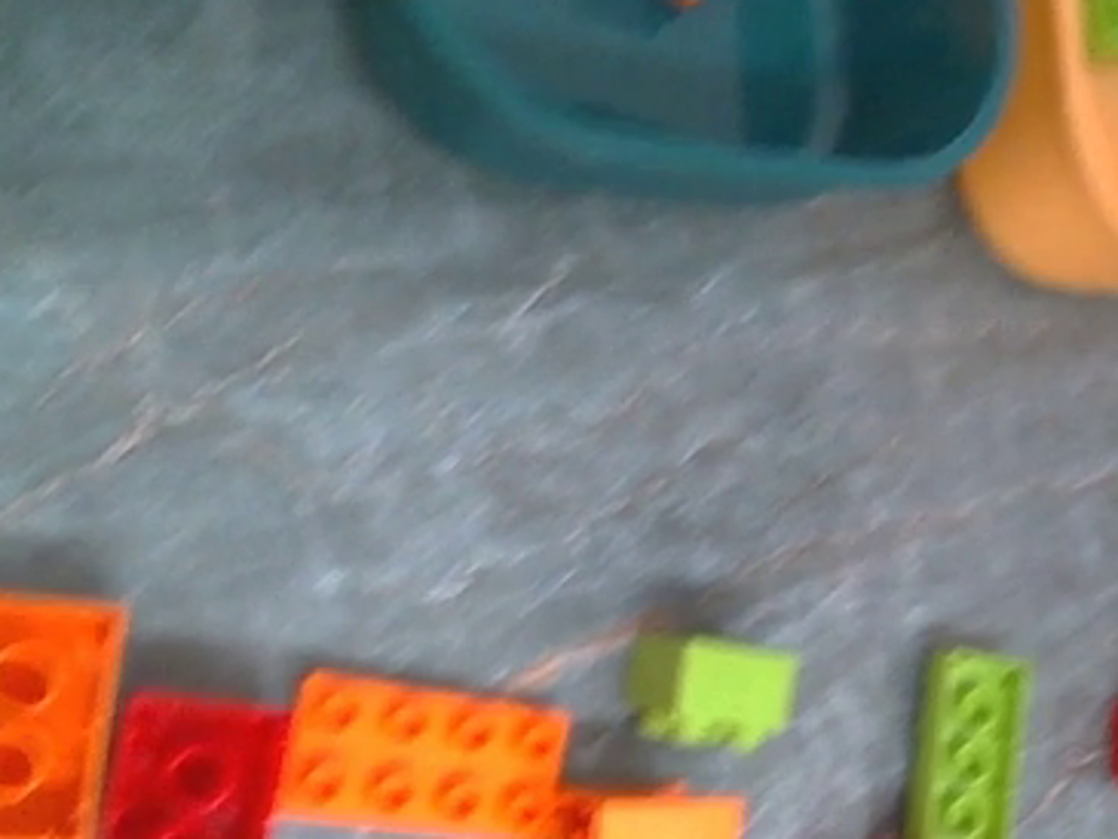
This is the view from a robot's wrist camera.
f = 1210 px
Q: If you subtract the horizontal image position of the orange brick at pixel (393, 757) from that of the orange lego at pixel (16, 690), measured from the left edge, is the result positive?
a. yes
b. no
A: b. no
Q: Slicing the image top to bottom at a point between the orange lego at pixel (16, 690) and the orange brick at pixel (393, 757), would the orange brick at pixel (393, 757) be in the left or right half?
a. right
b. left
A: a. right
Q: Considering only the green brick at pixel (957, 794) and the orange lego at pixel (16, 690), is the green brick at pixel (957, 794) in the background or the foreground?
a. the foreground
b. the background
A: b. the background
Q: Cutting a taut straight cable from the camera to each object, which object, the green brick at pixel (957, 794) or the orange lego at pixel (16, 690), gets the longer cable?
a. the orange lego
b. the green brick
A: b. the green brick
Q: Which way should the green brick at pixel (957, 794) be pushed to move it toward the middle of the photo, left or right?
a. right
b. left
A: b. left
